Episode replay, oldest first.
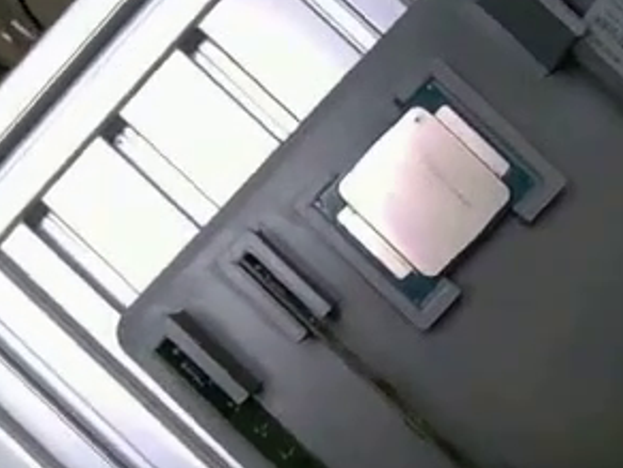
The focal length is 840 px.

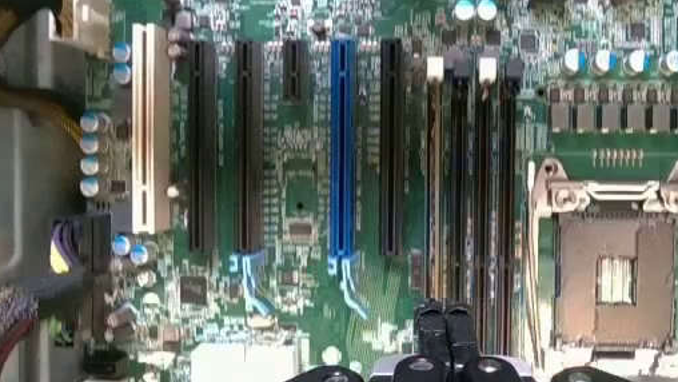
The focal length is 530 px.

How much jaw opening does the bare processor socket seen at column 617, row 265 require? about 48 millimeters
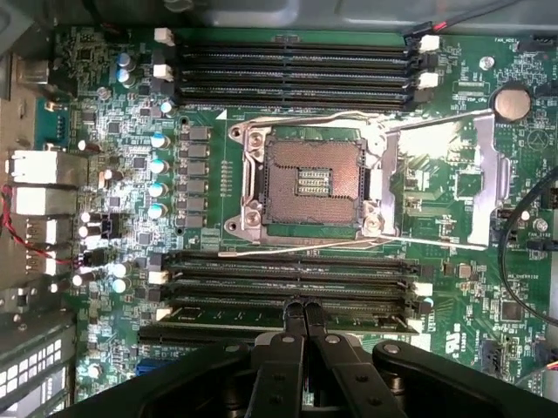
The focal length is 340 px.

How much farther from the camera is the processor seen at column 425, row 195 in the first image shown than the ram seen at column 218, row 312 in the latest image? 58 millimeters
